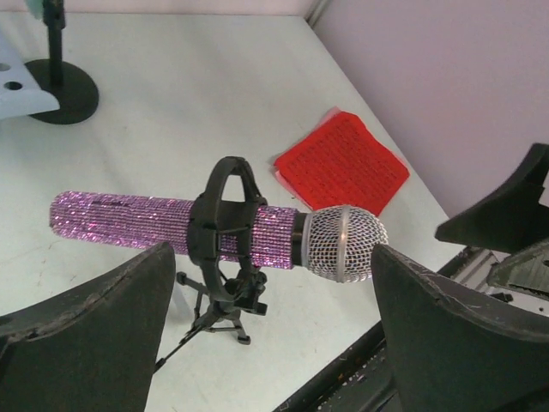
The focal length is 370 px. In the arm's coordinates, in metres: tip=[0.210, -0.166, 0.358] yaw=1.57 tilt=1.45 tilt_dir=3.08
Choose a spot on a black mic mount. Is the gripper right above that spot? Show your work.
Black mic mount: at (220, 216)
Going straight down, the gripper lands at: (140, 369)
Gap right in the image ≈ -0.004 m
Gap up in the image ≈ 0.049 m
Image right, in the arm's axes = (cos(yaw), sin(yaw)) = (cos(1.57), sin(1.57)) = (0.001, 1.000)
Image up, in the arm's axes = (-sin(yaw), cos(yaw)) = (-1.000, 0.001)
Move = gap right × image right + gap up × image up = -0.004 × (0.001, 1.000) + 0.049 × (-1.000, 0.001) = (-0.049, -0.004) m
New position = tip + move = (0.210, -0.166) + (-0.049, -0.004) = (0.161, -0.170) m
Length of the move = √((-0.049)² + (-0.004)²) = 0.049 m
Lined up (within 0.02 m)? 0.049 ≥ 0.02, so no
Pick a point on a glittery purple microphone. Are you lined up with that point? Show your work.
Glittery purple microphone: at (334, 235)
Going straight down, the gripper lands at: (140, 369)
Gap right in the image ≈ 0.058 m
Gap up in the image ≈ 0.037 m
Image right, in the arm's axes = (cos(yaw), sin(yaw)) = (cos(1.57), sin(1.57)) = (0.001, 1.000)
Image up, in the arm's axes = (-sin(yaw), cos(yaw)) = (-1.000, 0.001)
Move = gap right × image right + gap up × image up = 0.058 × (0.001, 1.000) + 0.037 × (-1.000, 0.001) = (-0.037, 0.058) m
New position = tip + move = (0.210, -0.166) + (-0.037, 0.058) = (0.173, -0.108) m
Length of the move = √((-0.037)² + 0.058²) = 0.069 m
Lined up (within 0.02 m)? 0.069 ≥ 0.02, so no
